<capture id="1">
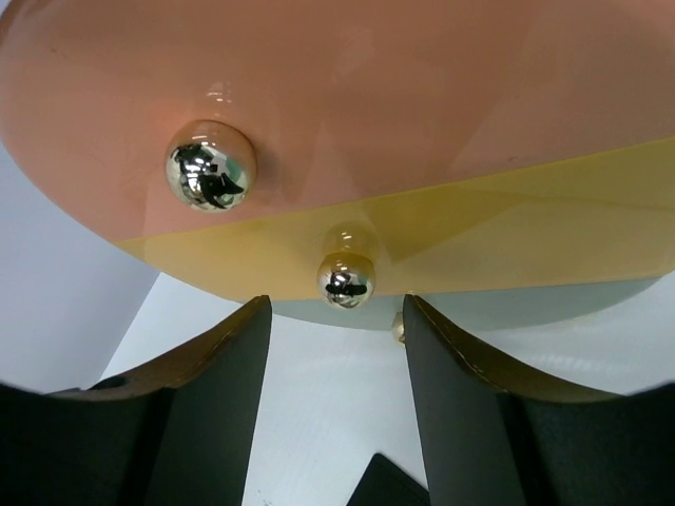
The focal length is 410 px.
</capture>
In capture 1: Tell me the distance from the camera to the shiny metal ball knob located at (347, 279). 156 millimeters
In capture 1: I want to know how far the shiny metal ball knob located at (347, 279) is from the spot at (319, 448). 176 millimeters
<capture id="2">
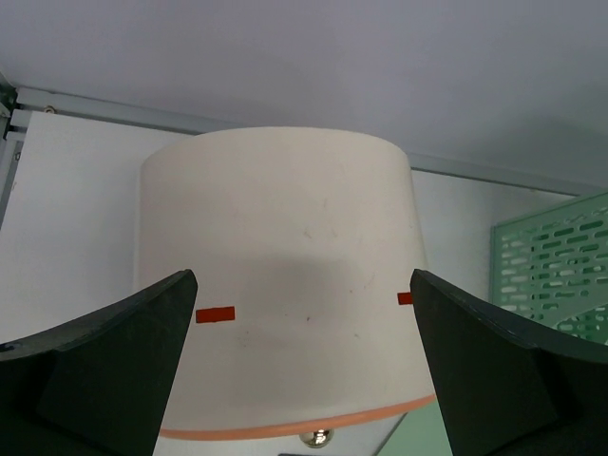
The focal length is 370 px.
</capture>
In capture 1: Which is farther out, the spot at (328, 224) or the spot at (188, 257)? the spot at (188, 257)
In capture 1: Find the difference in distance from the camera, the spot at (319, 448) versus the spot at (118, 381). 207 millimeters
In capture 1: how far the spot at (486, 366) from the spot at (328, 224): 72 millimeters
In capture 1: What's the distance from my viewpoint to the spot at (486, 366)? 85 millimeters
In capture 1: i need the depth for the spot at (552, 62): 79 millimeters
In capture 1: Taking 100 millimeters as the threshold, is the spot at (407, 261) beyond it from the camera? yes
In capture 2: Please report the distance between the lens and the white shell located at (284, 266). 196 millimeters
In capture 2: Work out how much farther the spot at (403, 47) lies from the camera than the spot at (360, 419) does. 162 millimeters
